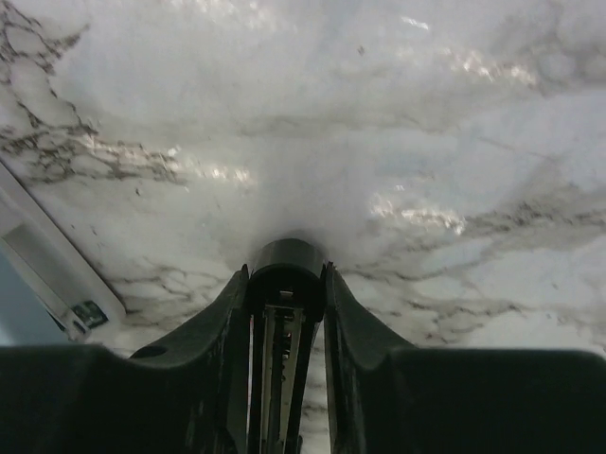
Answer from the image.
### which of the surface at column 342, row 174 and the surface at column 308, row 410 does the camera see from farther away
The surface at column 308, row 410

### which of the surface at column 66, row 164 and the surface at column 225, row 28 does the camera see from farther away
The surface at column 66, row 164

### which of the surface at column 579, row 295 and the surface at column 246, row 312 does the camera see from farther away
The surface at column 579, row 295

